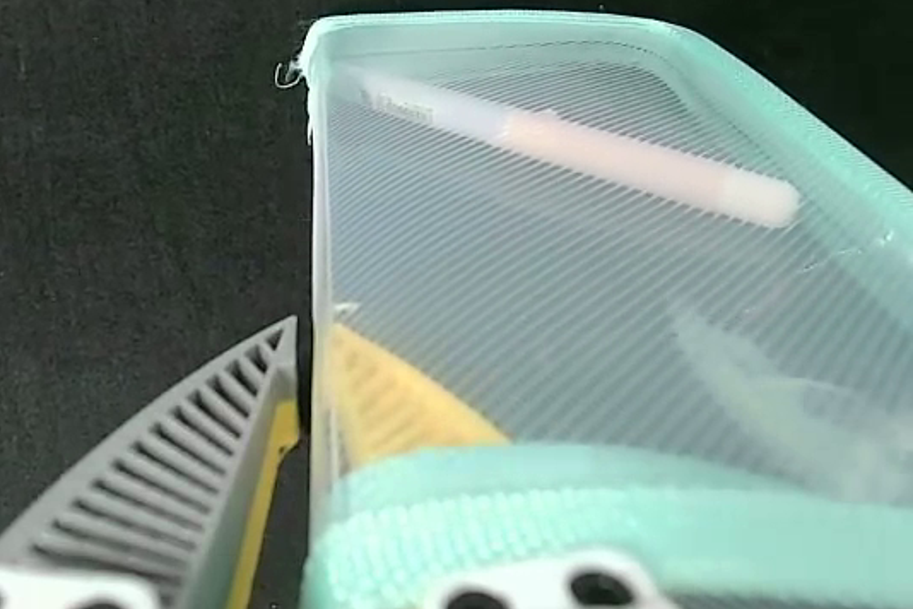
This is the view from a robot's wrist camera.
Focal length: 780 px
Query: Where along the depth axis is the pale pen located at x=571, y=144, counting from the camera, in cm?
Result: It's about 19.2 centimetres away.
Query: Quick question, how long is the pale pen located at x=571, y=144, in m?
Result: Maybe 0.108 metres.
